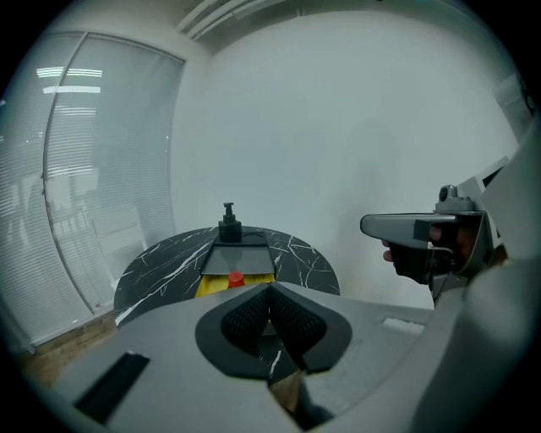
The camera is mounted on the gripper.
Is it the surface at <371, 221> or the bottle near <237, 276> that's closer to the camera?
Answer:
the surface at <371, 221>
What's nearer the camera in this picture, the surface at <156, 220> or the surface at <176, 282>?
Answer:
the surface at <176, 282>
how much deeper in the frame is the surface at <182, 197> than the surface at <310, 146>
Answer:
about 0.448 meters
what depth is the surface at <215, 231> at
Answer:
about 0.727 meters
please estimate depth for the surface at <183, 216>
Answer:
about 1.142 meters
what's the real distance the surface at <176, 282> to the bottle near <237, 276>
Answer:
about 0.249 meters
